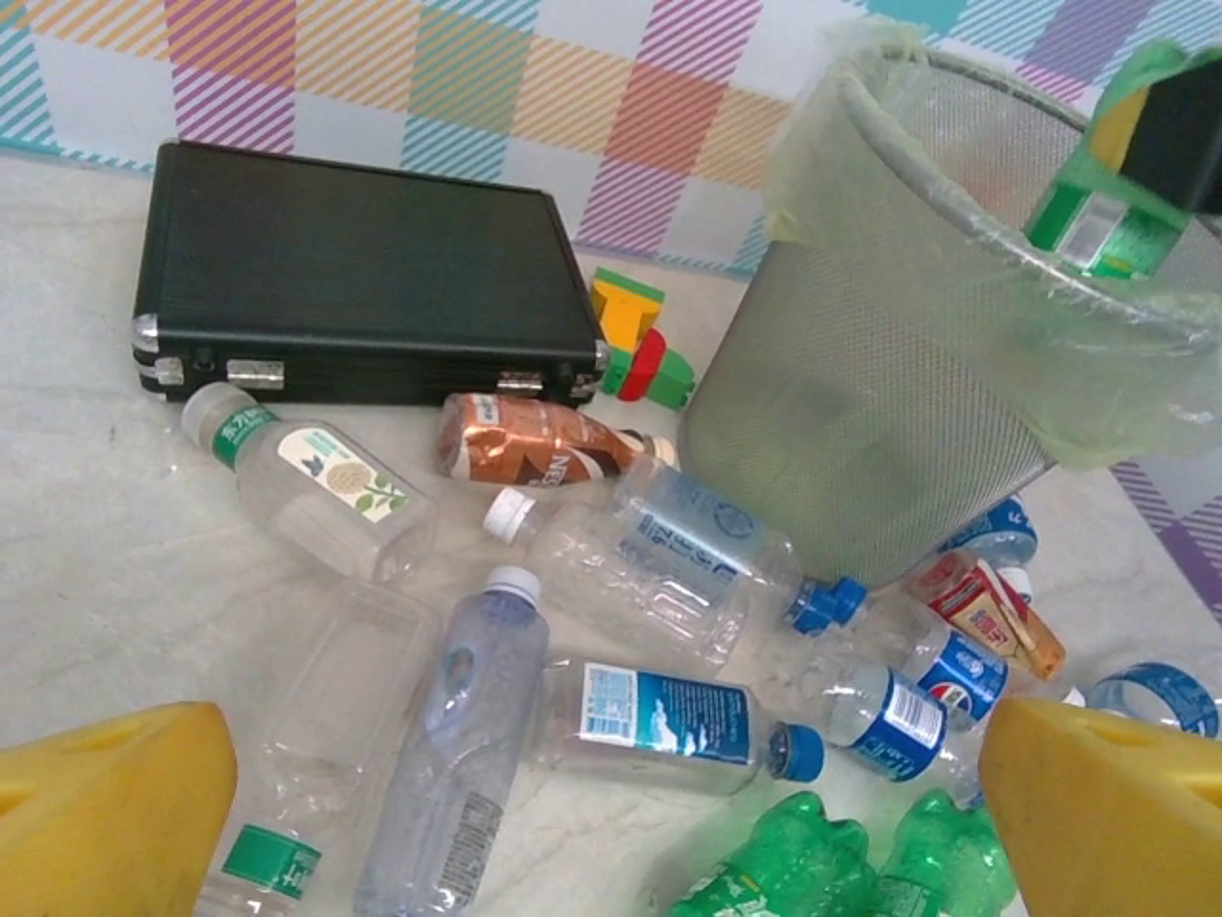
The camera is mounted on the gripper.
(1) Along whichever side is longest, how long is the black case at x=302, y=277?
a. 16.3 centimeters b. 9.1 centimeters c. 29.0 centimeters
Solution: c.
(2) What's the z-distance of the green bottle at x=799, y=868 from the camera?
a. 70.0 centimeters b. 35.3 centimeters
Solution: b.
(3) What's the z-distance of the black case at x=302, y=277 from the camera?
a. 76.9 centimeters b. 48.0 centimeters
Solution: b.
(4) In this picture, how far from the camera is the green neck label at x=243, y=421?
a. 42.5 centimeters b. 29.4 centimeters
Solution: a.
